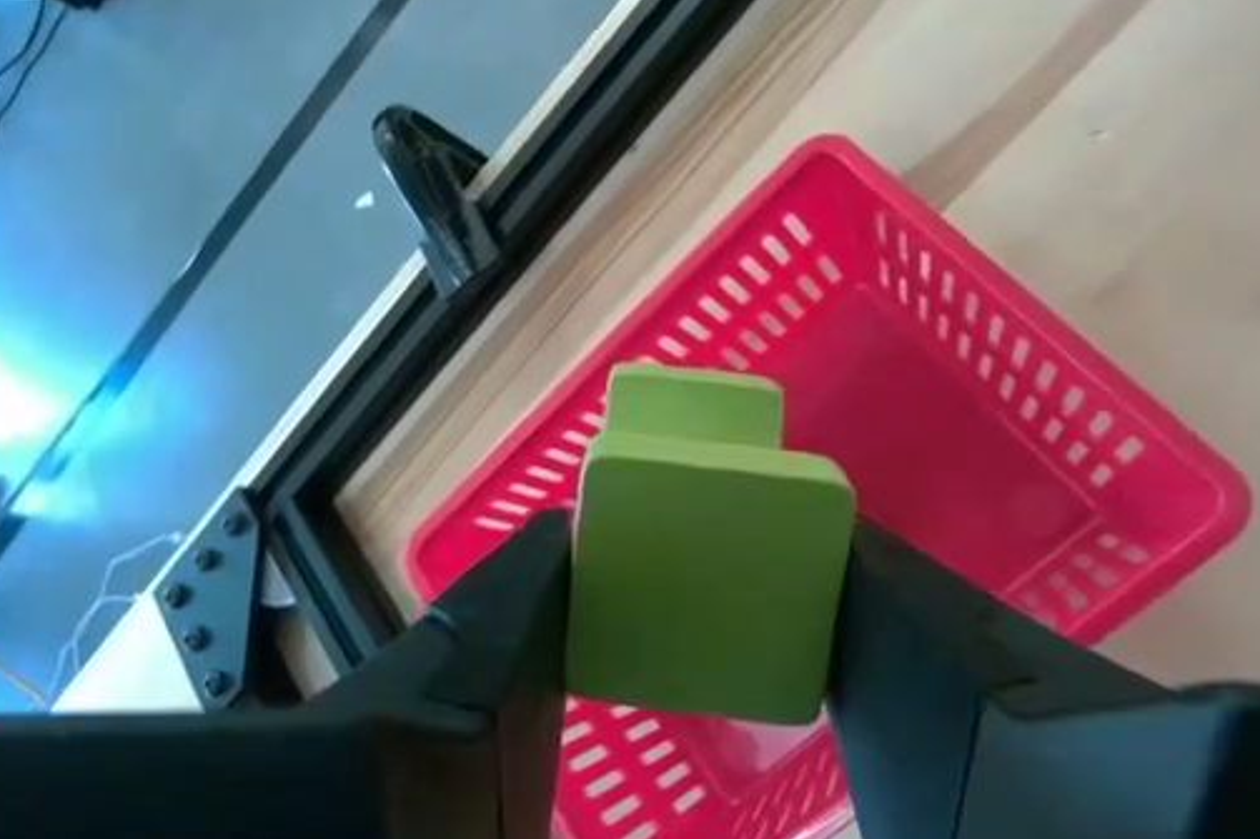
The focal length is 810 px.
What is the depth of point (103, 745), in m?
0.035
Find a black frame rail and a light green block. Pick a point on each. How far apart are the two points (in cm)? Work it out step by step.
Black frame rail: pixel (577, 156), depth: about 26.8 cm
Light green block: pixel (712, 579), depth: about 8.7 cm
Gap in the image plane: about 10.4 cm
Depth gap = 26.8 - 8.7 = 18.1 cm
Total distance = sqrt(gap in the image plane^2 + depth gap^2) = sqrt(10.4^2 + 18.1^2) = 20.9 cm
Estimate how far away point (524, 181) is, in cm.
27.4
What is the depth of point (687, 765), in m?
0.220
